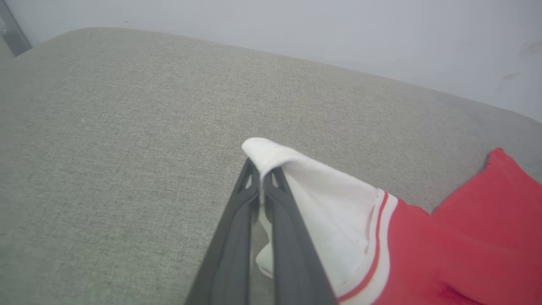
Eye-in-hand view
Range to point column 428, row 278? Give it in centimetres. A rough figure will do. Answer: 16 cm
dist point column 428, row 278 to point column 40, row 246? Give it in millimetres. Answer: 294 mm
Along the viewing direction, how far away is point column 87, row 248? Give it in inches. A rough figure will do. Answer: 6 in
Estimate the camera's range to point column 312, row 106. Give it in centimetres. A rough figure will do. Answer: 28 cm
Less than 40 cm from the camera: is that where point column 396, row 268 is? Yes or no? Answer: yes
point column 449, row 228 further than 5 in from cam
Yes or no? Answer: yes
